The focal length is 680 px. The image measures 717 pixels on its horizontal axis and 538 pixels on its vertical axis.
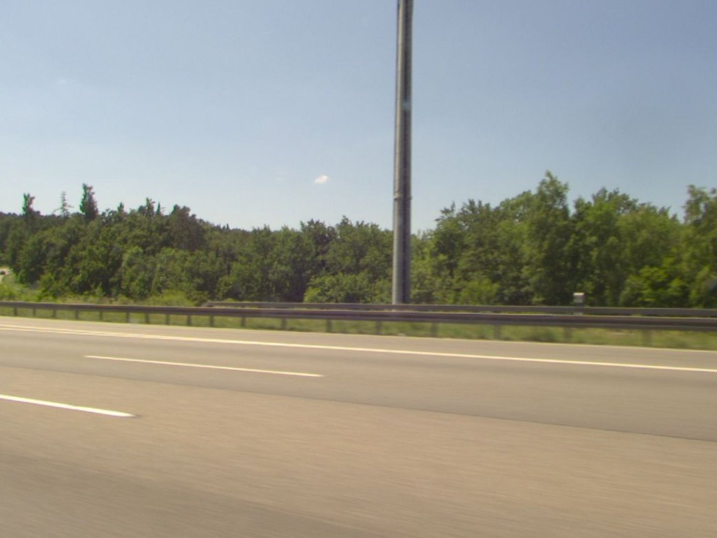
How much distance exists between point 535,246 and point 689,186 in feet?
37.9

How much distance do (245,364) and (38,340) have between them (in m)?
7.58

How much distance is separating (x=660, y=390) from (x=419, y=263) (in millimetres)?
44513

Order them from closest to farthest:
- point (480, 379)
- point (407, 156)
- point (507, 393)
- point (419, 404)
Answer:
point (419, 404) → point (507, 393) → point (480, 379) → point (407, 156)

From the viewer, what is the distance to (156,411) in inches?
304

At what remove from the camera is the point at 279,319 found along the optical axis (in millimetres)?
28546

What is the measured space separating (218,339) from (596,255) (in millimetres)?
38619

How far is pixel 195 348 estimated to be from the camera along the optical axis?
49.1 ft

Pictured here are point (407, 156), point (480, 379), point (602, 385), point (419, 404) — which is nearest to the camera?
point (419, 404)

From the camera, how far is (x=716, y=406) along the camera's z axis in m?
8.23

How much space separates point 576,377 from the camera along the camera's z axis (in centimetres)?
1067

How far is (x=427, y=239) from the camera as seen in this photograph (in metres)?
59.0

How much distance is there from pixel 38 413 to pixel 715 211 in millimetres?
49305

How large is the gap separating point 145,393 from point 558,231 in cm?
4668

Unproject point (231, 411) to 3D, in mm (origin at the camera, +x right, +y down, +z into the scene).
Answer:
(-1467, 1582, 7760)

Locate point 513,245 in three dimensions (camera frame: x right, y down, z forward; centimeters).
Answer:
(1273, -187, 5612)

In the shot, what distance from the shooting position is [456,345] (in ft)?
55.6

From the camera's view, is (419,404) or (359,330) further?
(359,330)

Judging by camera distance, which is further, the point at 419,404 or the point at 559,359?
the point at 559,359

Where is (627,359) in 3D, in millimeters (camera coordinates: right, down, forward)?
(5366, 1736, 13592)

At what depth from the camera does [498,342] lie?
18.3 metres

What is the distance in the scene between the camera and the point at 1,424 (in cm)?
703

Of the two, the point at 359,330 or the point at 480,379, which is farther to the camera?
the point at 359,330
